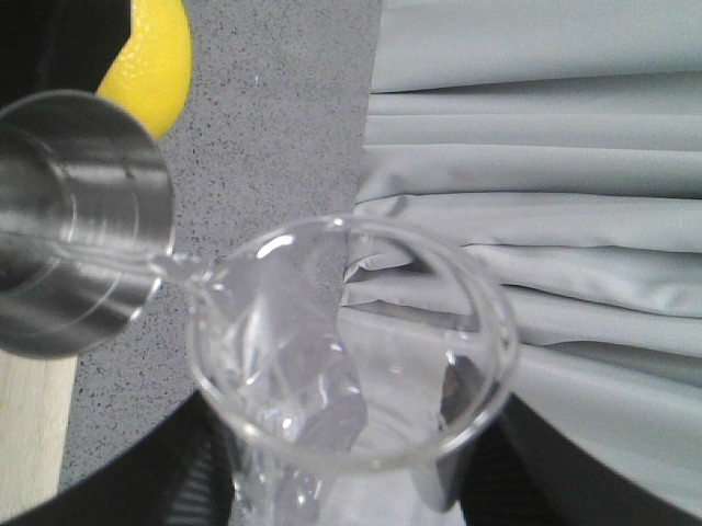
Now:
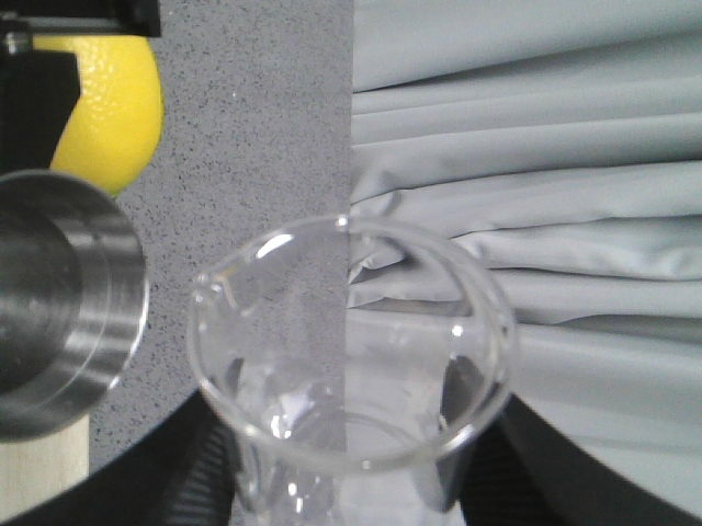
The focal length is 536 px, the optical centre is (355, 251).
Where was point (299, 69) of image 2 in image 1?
[322, 63]
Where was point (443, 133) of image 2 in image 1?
[455, 143]
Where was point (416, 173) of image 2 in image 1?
[423, 180]
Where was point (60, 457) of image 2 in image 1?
[41, 410]
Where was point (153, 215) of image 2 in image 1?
hidden
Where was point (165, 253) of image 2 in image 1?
hidden
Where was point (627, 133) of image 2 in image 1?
[637, 164]
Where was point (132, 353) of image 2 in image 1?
[153, 292]
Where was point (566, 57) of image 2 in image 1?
[585, 84]
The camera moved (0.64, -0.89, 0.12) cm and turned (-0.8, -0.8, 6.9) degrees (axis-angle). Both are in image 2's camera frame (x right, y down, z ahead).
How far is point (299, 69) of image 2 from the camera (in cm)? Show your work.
Match in image 1: (322, 63)
Lens distortion: small
With the camera's turn undone = (322, 63) rotated by (0.8, 0.8, -6.9) degrees = (306, 60)
Disparity in y = 60 - 69 = -9 px, too small to triangulate
Depth: about 47.8 cm
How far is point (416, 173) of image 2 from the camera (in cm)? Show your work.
Match in image 1: (423, 180)
Lens distortion: small
With the camera's turn undone = (423, 180) rotated by (0.8, 0.8, -6.9) degrees = (421, 164)
Disparity in y = 164 - 173 = -9 px, too small to triangulate
Depth: about 54.6 cm
